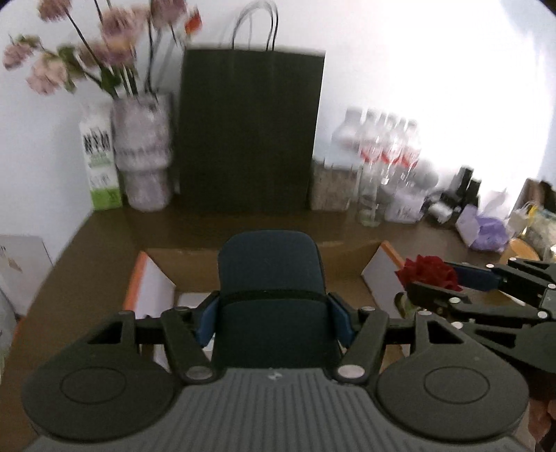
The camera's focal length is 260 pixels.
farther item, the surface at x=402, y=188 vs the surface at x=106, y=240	the surface at x=402, y=188
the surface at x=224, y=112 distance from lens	16.5 inches
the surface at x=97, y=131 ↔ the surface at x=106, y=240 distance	8.8 inches
